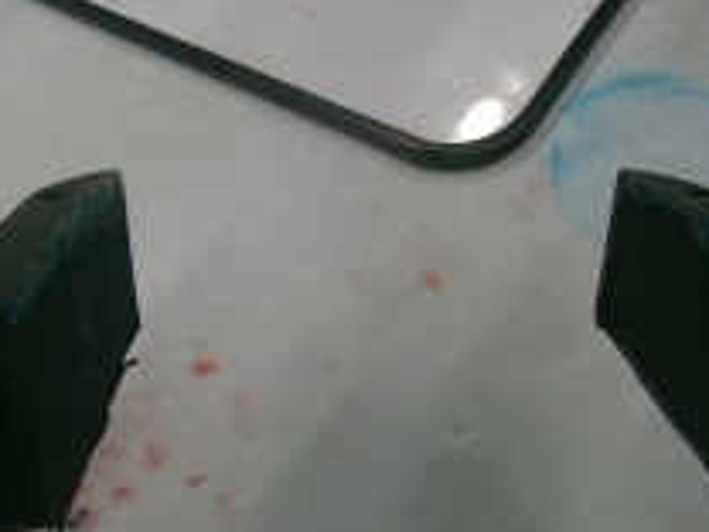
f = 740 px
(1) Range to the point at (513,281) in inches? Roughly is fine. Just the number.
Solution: 5
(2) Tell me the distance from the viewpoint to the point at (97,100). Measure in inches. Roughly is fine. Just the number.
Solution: 7
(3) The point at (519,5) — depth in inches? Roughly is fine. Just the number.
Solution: 7
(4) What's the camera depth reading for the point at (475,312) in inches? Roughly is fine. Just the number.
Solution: 5
